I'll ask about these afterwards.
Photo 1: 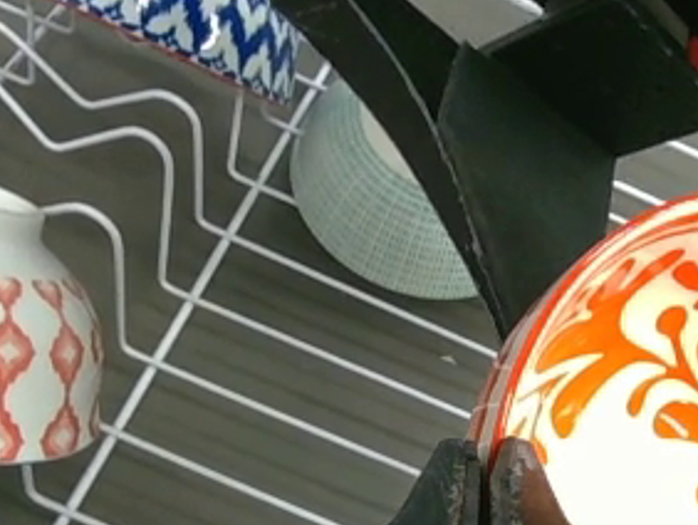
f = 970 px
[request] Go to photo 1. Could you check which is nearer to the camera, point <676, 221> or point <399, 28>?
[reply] point <676, 221>
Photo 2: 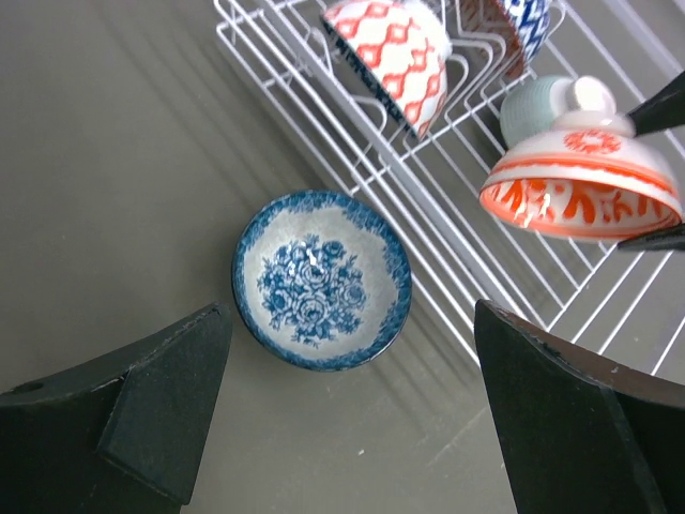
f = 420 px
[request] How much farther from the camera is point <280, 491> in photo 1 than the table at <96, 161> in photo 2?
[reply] 5.6 centimeters
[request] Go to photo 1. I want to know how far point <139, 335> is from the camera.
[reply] about 36.7 centimeters
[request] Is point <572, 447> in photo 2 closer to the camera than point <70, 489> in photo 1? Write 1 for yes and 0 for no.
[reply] 1
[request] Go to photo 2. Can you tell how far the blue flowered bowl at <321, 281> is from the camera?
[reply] about 31.3 centimeters
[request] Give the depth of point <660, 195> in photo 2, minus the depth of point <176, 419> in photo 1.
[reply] -14.1 centimeters
